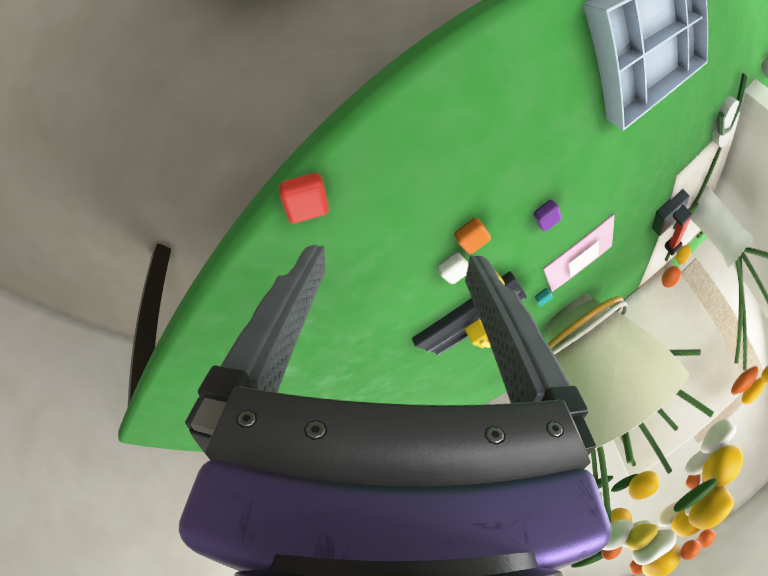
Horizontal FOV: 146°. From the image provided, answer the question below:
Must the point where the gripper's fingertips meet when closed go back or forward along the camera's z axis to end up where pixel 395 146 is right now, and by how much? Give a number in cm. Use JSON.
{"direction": "forward", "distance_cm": 3.9}

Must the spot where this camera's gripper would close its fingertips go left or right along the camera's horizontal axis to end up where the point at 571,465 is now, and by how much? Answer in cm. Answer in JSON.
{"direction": "right", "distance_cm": 3.2}

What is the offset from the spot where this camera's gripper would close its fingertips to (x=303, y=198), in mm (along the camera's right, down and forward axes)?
(-63, -48, 30)

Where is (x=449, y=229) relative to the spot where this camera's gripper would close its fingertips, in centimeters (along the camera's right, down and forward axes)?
(6.0, -4.6, 13.1)

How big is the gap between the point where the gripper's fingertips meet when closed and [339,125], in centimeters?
10.8

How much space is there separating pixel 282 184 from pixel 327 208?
0.125 ft

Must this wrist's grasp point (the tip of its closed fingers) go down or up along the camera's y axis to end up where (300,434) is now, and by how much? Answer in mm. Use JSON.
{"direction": "down", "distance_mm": 43}

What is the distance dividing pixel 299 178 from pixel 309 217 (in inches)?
1.19

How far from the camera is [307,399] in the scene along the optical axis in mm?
61

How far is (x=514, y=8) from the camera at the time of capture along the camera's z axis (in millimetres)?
131

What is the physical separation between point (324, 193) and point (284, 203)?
0.03 metres

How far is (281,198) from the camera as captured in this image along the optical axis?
0.635 feet

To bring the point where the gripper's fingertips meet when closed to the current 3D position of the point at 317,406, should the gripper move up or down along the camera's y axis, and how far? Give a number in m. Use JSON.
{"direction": "down", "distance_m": 0.039}

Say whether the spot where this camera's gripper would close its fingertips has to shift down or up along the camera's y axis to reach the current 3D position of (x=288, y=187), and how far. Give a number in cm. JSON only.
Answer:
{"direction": "up", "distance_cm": 5.5}

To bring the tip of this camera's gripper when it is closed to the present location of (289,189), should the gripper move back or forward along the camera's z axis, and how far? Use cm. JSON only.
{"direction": "forward", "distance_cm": 2.3}

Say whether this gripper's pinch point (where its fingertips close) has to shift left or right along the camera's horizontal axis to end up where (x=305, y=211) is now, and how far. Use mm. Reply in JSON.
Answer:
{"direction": "left", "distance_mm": 64}

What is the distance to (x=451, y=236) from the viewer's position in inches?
12.12

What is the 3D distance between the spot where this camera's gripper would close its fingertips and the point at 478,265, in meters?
0.04

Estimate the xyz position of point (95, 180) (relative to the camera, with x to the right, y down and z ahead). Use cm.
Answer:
(-97.5, -36.3, 63.2)

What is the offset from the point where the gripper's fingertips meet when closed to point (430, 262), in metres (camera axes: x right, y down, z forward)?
(0.045, -0.015, 0.164)
